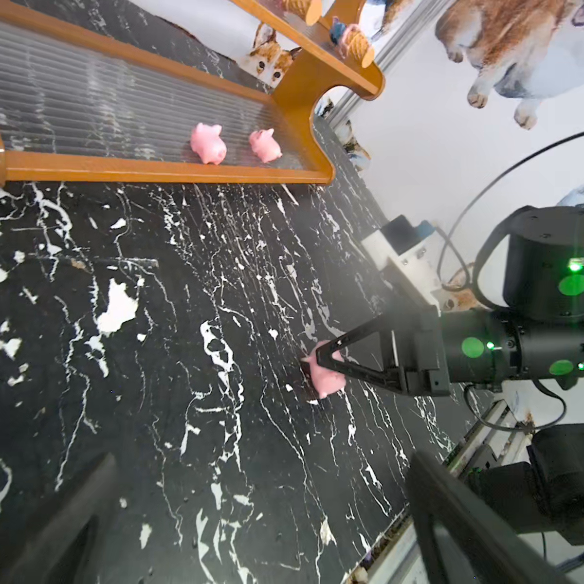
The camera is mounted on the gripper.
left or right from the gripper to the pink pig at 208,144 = left
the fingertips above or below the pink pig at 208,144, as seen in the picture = below
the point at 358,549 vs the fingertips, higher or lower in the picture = lower
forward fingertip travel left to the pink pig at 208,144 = 31.2 cm
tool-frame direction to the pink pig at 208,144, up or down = up
